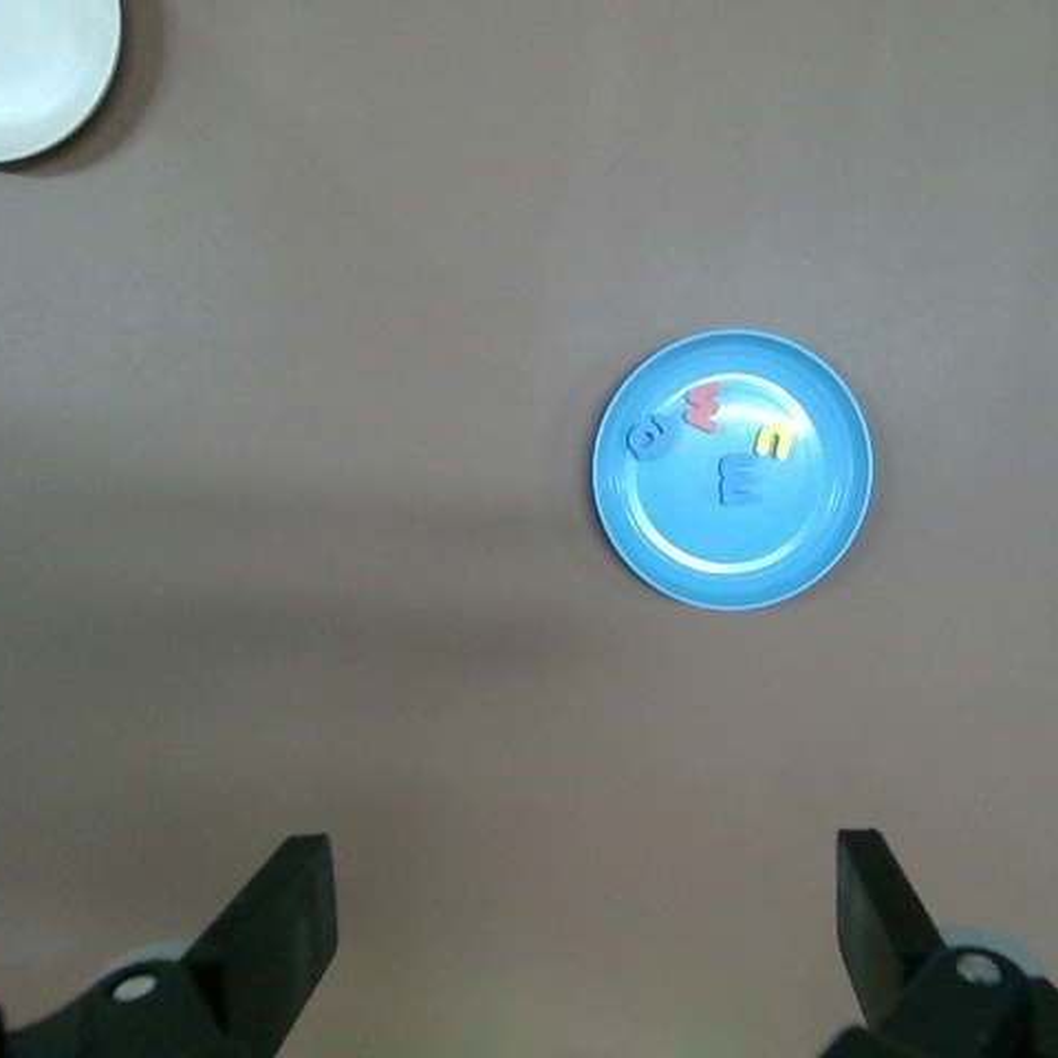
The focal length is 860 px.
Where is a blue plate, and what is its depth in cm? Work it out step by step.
Position in the image: (754, 558)
Opposite edges: (591, 470), (873, 470)
Span in pixels = 873 - 591 = 282 px
Actual span ~ 19.9 cm
Depth = focal length * actual span / span in pixels = 860 * 19.9 / 282 = 60.7 cm
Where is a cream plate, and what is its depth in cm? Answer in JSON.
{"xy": [12, 67], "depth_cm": 56.6}
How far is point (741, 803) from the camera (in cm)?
66.0
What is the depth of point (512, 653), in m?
0.641
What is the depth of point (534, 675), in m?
0.644
